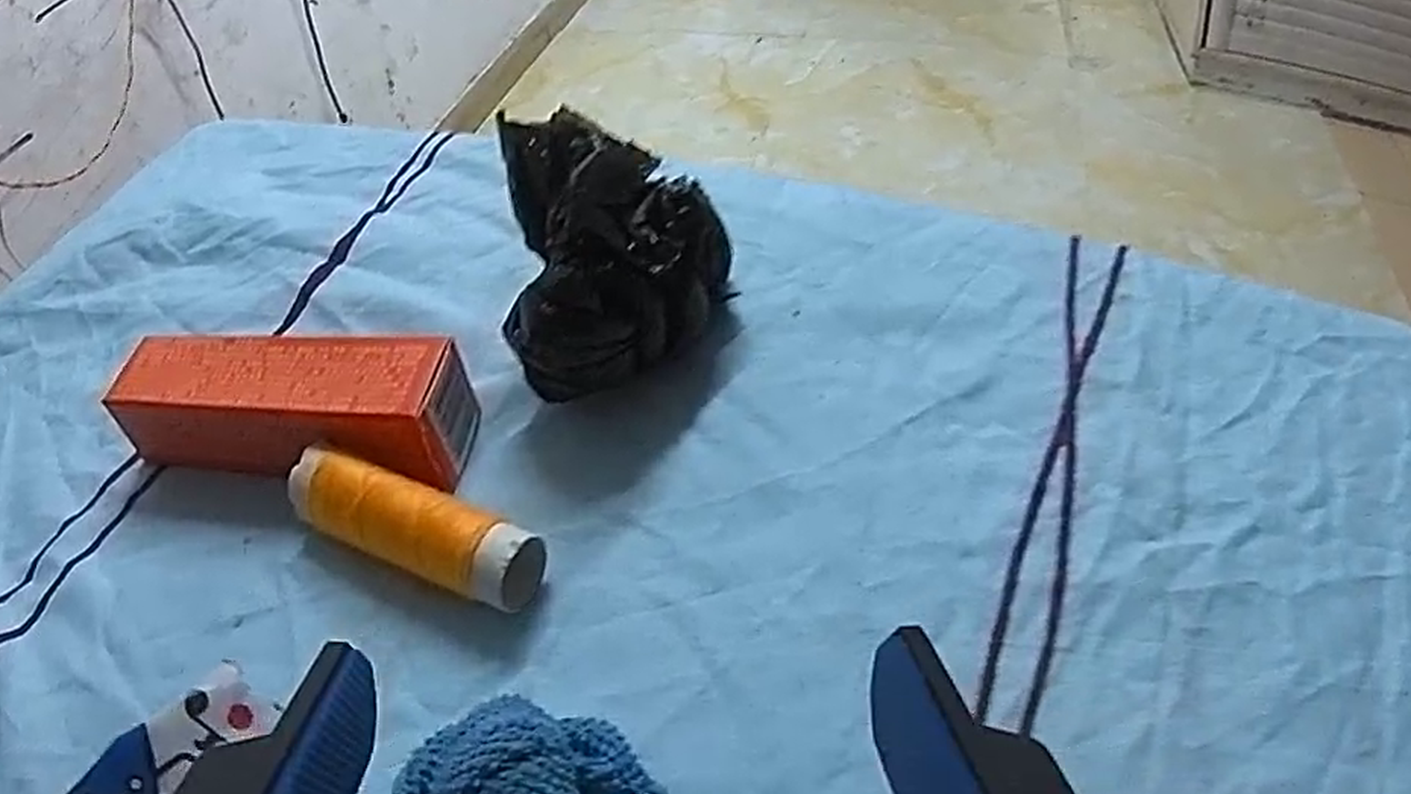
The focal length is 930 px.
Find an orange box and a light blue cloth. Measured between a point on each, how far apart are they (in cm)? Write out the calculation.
Orange box: at (193, 397), depth ~ 19.8 cm
Light blue cloth: at (1348, 617), depth ~ 13.9 cm
Difference across the image ~ 24.5 cm
Depth difference = 19.8 - 13.9 = 5.9 cm
Total distance = sqrt(difference across the image**2 + depth difference**2) = sqrt(24.5**2 + 5.9**2) = 25.2 cm
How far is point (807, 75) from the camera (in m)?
1.796
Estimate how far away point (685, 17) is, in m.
2.068
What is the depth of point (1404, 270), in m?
1.170
